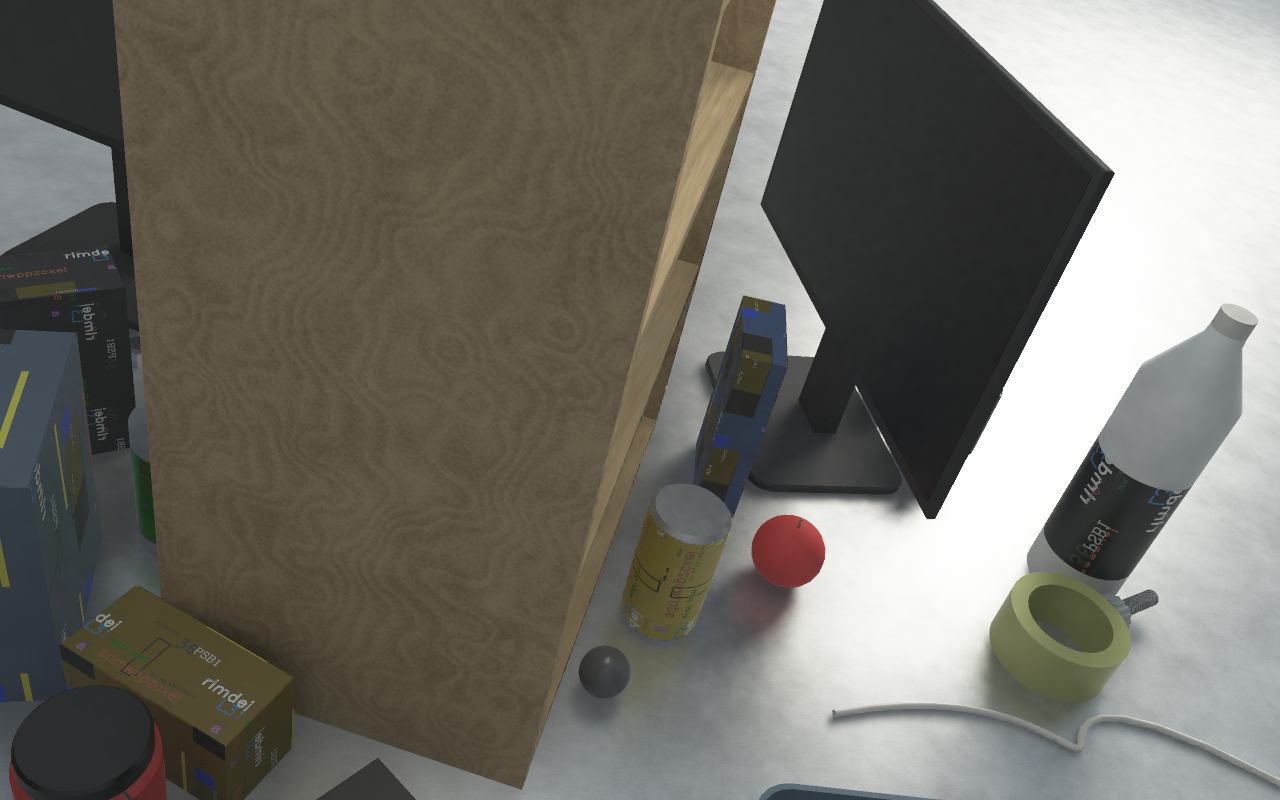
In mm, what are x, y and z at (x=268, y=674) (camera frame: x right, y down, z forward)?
(-240, 177, 713)

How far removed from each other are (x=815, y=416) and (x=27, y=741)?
0.779 meters

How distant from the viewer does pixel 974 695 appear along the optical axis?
3.056 feet

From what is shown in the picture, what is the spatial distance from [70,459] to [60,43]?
0.485 meters

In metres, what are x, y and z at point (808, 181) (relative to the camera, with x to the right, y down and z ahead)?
(0.179, -0.232, 1.173)

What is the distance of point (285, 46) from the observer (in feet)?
1.615

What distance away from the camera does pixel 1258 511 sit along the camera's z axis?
123.2 centimetres

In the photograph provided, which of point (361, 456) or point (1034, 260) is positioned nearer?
point (361, 456)

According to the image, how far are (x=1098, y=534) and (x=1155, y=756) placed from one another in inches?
7.57

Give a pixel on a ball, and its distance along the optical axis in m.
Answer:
(604,672), 0.825 m

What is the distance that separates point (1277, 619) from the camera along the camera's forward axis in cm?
109.3

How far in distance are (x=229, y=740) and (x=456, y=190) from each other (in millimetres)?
380

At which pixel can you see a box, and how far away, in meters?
[189, 692], 0.691 meters

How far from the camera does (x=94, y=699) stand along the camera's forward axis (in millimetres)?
612

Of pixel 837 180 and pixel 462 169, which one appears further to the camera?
pixel 837 180

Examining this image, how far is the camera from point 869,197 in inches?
40.84

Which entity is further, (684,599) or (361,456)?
(684,599)

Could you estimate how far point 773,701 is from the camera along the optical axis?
0.882 meters

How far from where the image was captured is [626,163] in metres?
0.487
